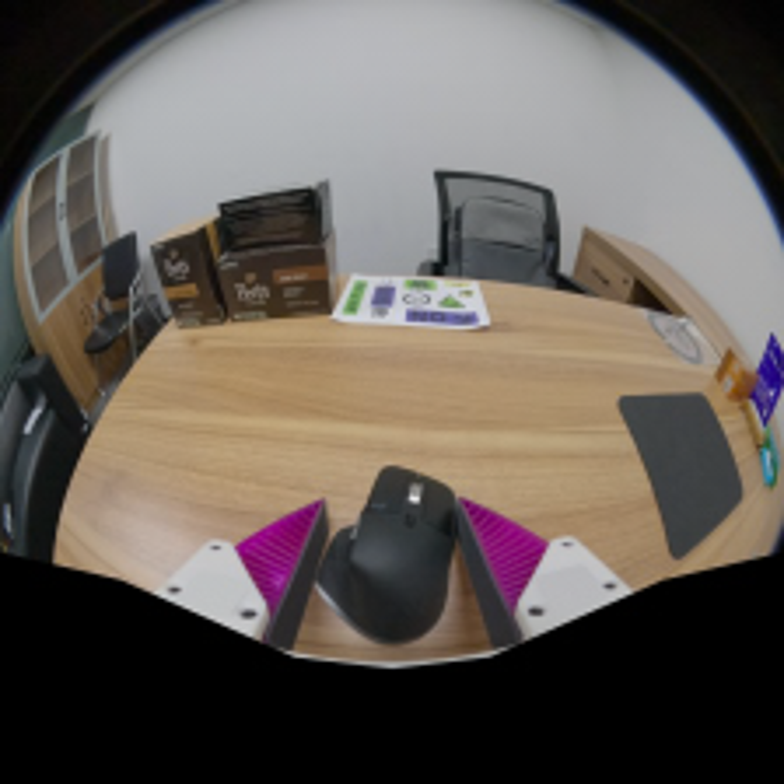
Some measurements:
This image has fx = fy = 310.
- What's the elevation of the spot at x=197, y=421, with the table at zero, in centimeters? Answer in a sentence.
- Its height is 0.0 centimeters.
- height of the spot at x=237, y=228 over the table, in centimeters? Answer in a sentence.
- It's 13.0 centimeters up.
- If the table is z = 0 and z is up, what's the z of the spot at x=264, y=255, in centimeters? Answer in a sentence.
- It's 9.2 centimeters up.
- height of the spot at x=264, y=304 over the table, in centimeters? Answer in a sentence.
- It's 2.5 centimeters up.
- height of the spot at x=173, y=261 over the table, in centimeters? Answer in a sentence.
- It's 11.3 centimeters up.
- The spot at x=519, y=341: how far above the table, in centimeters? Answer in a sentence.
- It's 0.0 centimeters up.
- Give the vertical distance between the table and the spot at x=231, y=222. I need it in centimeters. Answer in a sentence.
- Its height is 14.1 centimeters.
